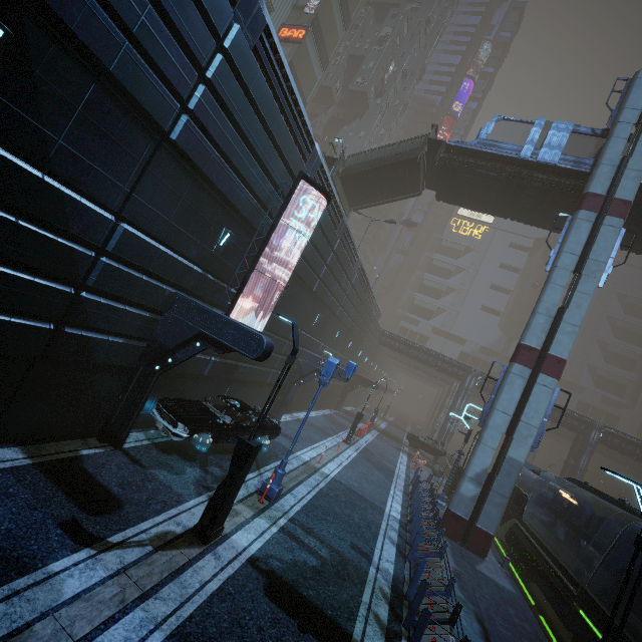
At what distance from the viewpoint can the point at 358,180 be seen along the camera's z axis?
79.2 ft

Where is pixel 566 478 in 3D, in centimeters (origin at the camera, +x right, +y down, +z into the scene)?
(1246, 803, 1631)

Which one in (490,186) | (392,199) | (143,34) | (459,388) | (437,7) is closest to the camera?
(143,34)

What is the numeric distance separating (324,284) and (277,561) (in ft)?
48.9

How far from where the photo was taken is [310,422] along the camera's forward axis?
82.2ft

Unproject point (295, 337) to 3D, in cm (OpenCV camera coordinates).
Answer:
(-66, 43, 826)

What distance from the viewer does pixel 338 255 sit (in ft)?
66.7

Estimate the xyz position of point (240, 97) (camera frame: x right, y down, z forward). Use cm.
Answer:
(-232, -641, 922)

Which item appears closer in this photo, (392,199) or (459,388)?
(392,199)

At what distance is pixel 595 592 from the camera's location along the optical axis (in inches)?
400

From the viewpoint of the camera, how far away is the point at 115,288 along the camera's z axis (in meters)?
8.23

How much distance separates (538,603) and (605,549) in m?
6.08

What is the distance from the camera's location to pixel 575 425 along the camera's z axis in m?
37.0

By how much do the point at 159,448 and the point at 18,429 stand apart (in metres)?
3.90

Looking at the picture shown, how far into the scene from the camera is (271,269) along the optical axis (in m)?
14.6

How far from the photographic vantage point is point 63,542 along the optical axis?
5.94 meters

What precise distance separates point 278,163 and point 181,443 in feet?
35.7

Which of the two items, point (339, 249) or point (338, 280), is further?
point (338, 280)

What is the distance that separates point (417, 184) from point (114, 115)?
22.7 metres

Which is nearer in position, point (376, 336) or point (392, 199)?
point (392, 199)

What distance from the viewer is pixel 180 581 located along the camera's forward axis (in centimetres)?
633

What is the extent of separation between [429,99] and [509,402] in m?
87.0

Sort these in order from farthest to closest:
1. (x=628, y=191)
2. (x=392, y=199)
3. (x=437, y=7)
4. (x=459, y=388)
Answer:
1. (x=437, y=7)
2. (x=459, y=388)
3. (x=392, y=199)
4. (x=628, y=191)
